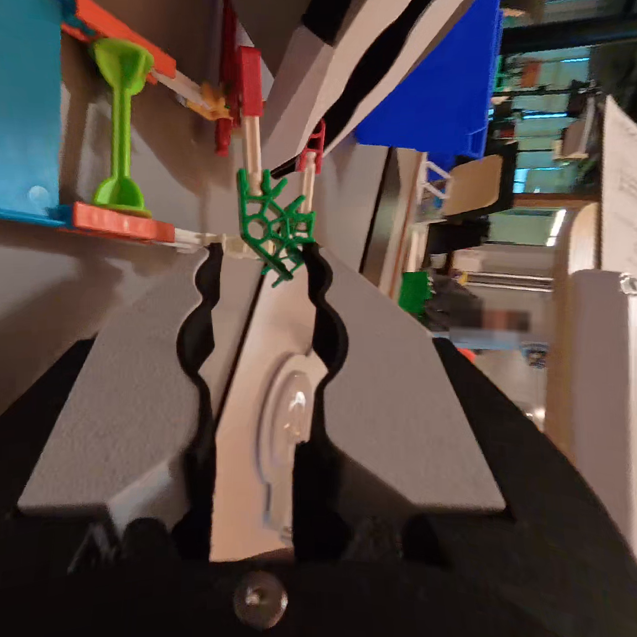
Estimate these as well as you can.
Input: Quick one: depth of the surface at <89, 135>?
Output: The depth is 12.4cm.
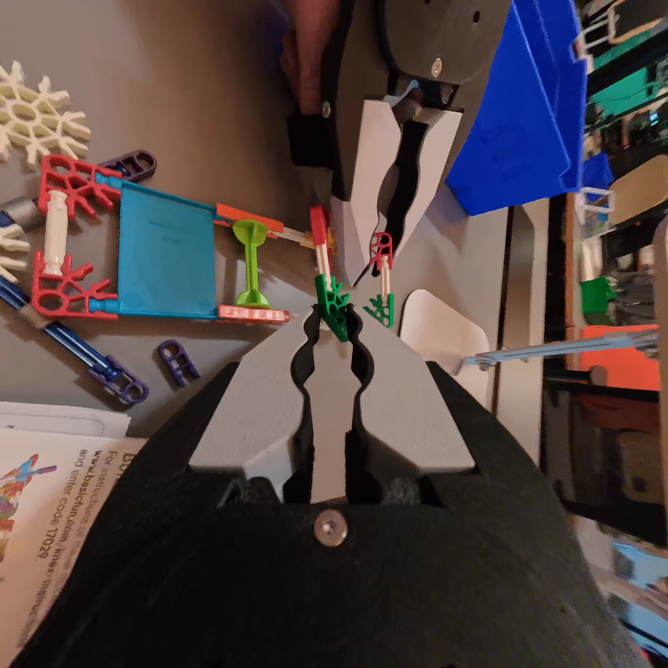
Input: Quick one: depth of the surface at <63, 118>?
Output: The depth is 11.5cm.
